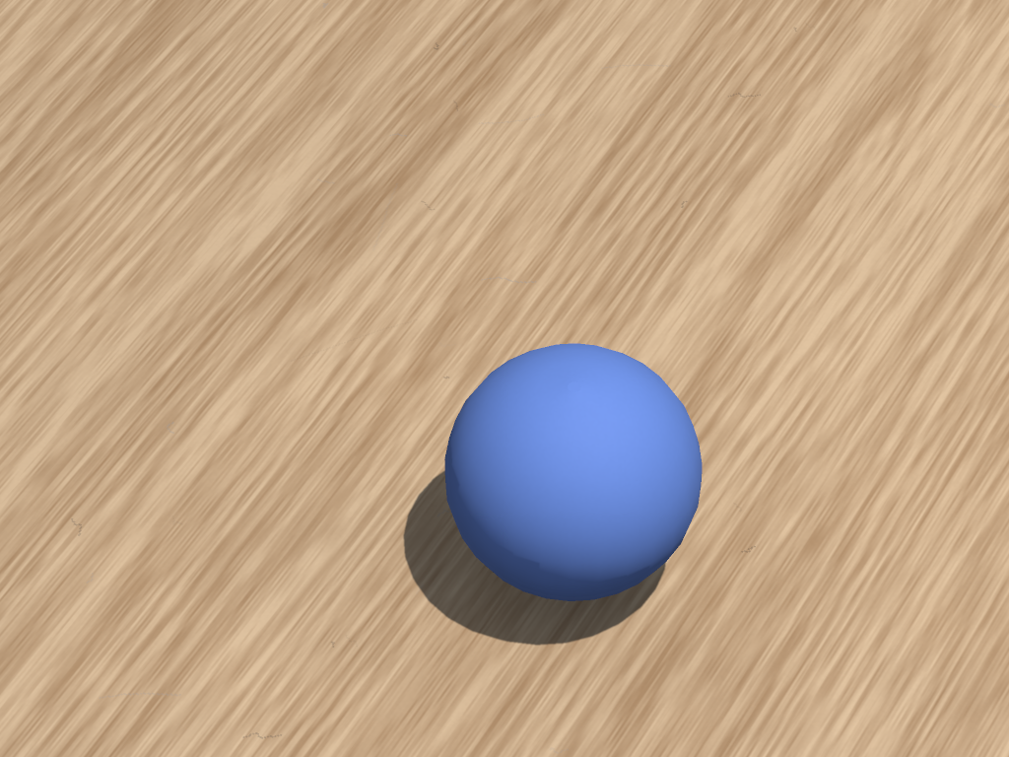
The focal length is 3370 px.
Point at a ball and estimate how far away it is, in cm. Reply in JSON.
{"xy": [572, 472], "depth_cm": 59.3}
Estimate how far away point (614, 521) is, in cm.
59.5
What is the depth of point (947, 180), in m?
0.698
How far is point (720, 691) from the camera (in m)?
0.613
